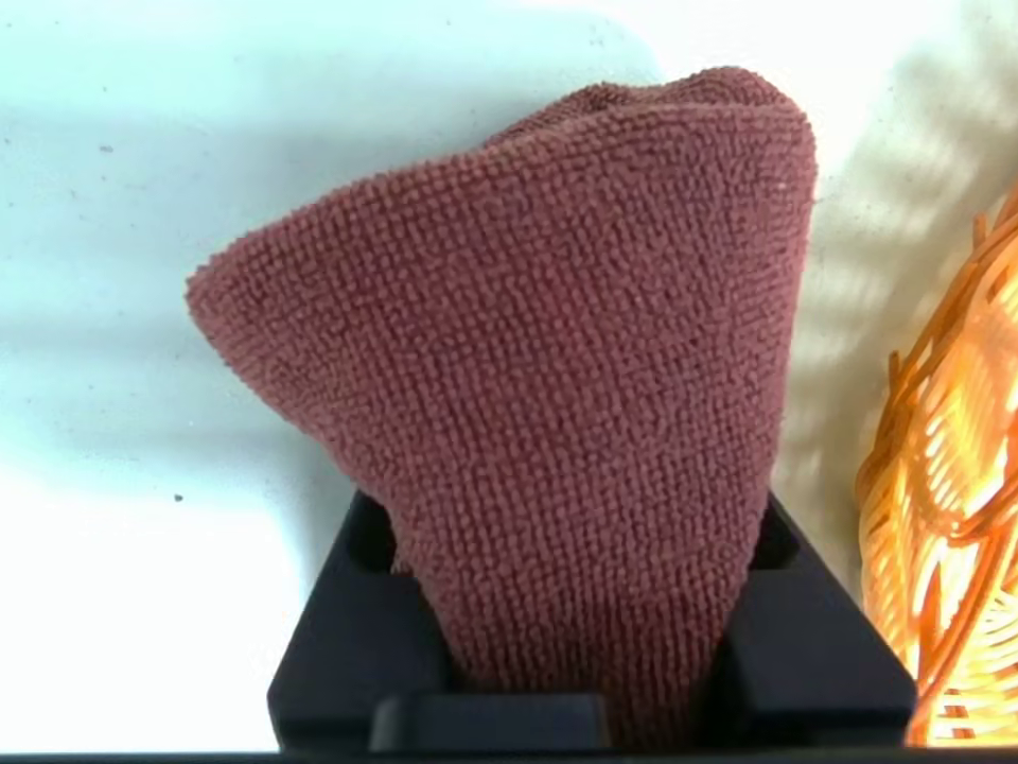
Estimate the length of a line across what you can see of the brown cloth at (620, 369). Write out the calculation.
True size ≈ 5.7 cm
Edge pixels: (398, 539), (807, 227)
Apparent size = sqrt((807 - 398)^2 + (539 - 227)^2) = 514 px
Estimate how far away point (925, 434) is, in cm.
13.6
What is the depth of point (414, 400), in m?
0.07
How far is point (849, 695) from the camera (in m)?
0.07
